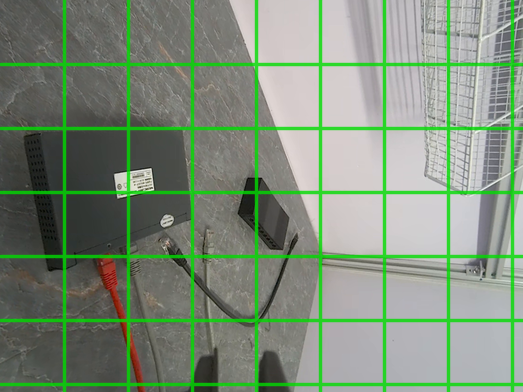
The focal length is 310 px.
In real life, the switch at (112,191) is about 16 cm long.
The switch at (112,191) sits 28 cm from the camera.
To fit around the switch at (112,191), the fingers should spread 10 cm.
